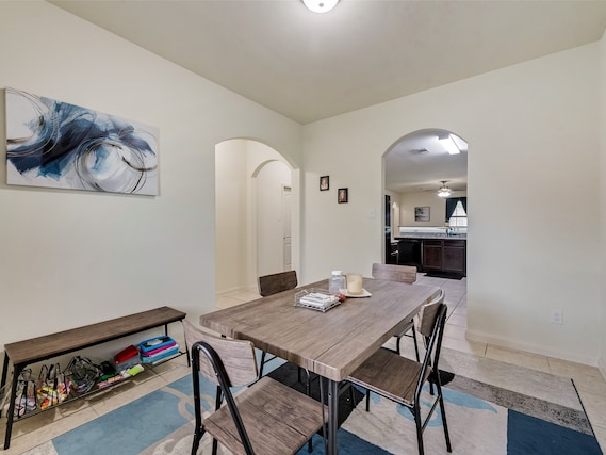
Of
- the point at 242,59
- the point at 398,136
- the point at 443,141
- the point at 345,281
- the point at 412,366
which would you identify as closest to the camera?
the point at 412,366

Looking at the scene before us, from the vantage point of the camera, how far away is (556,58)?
2384 mm

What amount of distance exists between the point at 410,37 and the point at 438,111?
1.01 meters

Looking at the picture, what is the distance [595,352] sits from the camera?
2290 mm

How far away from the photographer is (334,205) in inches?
150

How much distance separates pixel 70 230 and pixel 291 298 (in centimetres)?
161

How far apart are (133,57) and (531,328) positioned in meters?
4.10

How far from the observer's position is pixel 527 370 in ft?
7.30

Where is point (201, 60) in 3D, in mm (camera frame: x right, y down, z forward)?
(-889, -1470, 2491)

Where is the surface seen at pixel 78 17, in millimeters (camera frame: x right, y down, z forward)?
(-1575, -1471, 1988)

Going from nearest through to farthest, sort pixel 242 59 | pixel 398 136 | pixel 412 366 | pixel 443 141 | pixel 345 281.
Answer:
1. pixel 412 366
2. pixel 345 281
3. pixel 242 59
4. pixel 398 136
5. pixel 443 141

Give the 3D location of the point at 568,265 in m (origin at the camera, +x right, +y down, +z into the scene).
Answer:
(2.23, 0.32, 2.37)

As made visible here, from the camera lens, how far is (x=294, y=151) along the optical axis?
3991 mm

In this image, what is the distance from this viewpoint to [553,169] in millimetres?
2411

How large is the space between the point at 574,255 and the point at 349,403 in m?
2.22

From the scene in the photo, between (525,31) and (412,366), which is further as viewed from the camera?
(525,31)

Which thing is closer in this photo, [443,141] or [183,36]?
[183,36]

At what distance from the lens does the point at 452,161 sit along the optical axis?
614 cm

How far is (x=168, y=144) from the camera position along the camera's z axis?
2.51 metres

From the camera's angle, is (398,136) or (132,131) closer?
(132,131)

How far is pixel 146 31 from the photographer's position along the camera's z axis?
6.99 feet

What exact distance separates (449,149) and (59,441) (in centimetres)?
597

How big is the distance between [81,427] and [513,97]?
404 centimetres
